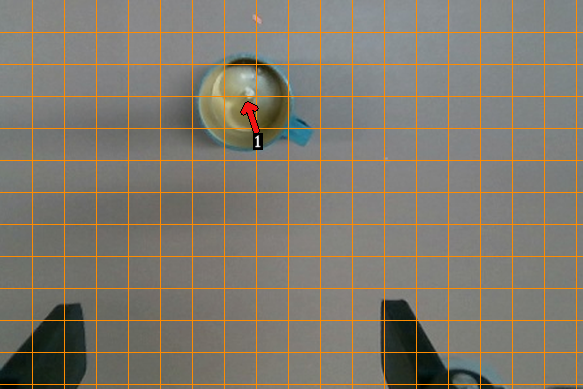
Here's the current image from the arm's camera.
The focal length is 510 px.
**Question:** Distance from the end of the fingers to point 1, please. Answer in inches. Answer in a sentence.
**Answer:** I'd put it at 14.3 in.

